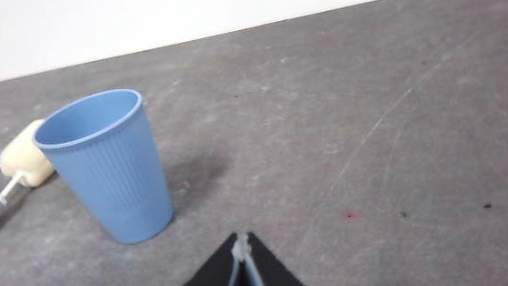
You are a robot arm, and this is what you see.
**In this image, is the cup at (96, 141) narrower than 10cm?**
Yes

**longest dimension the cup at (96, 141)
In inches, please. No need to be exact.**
About 5in

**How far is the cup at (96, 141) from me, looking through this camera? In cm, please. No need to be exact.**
About 27cm

